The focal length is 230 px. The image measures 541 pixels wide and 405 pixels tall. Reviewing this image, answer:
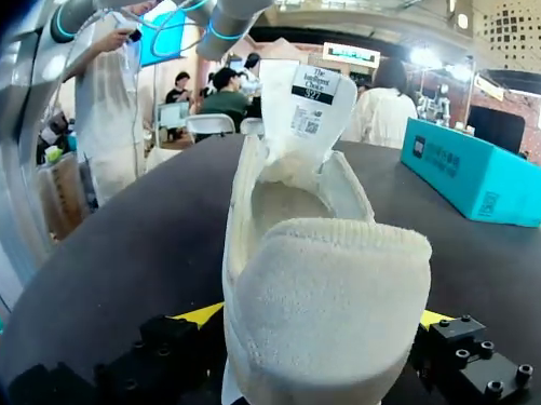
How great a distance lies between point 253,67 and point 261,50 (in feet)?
10.724

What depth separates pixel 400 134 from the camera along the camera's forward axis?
99.6cm

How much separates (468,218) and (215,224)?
404mm

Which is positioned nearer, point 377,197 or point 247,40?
point 377,197

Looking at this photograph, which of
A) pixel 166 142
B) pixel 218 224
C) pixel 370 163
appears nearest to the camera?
pixel 218 224

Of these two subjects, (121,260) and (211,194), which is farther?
(211,194)

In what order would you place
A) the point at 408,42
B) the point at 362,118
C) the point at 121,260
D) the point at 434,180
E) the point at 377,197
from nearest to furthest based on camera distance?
the point at 121,260, the point at 377,197, the point at 434,180, the point at 362,118, the point at 408,42

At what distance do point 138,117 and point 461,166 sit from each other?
1.215 metres

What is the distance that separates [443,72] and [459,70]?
47.0 cm

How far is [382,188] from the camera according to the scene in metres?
0.383

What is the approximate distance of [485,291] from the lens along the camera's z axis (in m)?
0.144

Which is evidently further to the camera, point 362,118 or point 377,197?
point 362,118

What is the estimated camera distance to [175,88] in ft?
10.559

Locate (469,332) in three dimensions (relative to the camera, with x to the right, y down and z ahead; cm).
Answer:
(6.7, 4.5, 4.6)

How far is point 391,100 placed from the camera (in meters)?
0.968

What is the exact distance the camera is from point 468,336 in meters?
0.045

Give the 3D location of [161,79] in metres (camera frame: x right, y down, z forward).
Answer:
(-1.785, -1.920, 2.893)

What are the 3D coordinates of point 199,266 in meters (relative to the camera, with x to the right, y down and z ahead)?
(-0.070, 0.059, 0.205)

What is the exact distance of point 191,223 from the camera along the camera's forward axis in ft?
0.902

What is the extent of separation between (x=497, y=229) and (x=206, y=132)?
5.974 ft

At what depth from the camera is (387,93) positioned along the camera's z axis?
0.993 metres

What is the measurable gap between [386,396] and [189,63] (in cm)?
466.1

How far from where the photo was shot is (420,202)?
0.335 meters
